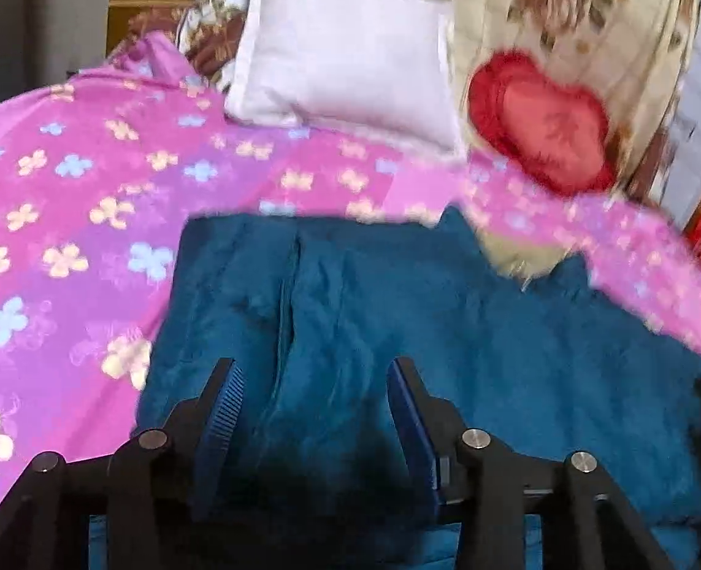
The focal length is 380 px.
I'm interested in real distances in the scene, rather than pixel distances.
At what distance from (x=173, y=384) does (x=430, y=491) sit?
0.399 feet

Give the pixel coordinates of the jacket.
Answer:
[470, 349]

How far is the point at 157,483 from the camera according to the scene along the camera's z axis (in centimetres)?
6.0

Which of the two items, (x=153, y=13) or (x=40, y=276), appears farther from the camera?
(x=153, y=13)

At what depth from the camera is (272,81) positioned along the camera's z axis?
0.503 meters

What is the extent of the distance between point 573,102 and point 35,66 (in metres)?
1.831

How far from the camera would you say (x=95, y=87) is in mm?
415

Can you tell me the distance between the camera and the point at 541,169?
0.759 meters

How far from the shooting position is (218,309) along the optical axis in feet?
0.577

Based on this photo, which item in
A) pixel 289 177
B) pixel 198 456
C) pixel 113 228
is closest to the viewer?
pixel 198 456

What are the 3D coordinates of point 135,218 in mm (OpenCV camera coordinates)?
(-188, -58, 289)

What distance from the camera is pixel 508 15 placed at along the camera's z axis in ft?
2.179

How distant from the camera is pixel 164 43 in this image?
0.518 m

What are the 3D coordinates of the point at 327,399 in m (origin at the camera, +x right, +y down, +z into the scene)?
(-0.009, 0.049, 0.157)

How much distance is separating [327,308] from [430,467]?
124mm

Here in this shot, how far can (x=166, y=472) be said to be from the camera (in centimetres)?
6.4

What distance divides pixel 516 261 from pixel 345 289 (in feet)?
0.810

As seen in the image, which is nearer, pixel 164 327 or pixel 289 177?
pixel 164 327
